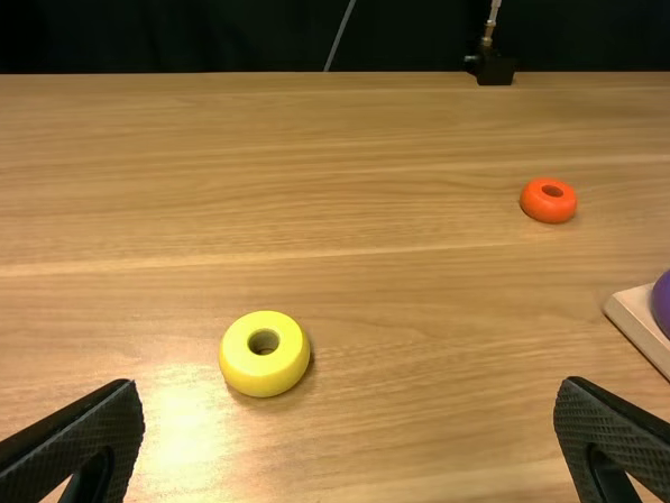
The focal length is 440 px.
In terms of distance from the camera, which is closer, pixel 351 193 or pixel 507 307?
pixel 507 307

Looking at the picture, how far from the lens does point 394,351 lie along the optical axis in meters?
0.25

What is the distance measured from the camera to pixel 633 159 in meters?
0.43

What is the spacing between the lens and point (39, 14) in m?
0.51

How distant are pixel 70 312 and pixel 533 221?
13.23 inches

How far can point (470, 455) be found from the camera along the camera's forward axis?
20.9cm

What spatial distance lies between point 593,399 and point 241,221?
294mm

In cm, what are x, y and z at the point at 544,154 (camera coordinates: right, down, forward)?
(20.9, -9.7, 43.2)

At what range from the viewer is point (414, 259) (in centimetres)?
31.2

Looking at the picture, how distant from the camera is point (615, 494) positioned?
6.5 cm

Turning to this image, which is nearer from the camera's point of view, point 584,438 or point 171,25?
point 584,438

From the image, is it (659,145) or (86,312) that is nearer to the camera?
(86,312)

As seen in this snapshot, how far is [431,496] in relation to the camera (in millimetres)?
195

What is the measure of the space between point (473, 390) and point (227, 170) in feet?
0.90

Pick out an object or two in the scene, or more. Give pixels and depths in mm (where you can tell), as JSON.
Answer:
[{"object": "light brown wooden table", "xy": [407, 275], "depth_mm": 300}, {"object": "small orange-red ring", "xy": [548, 201]}]

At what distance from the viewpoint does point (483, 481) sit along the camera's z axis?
0.20 m

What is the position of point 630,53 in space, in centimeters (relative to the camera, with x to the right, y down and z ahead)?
(42.6, -28.6, 61.8)

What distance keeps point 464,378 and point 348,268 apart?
0.11 metres
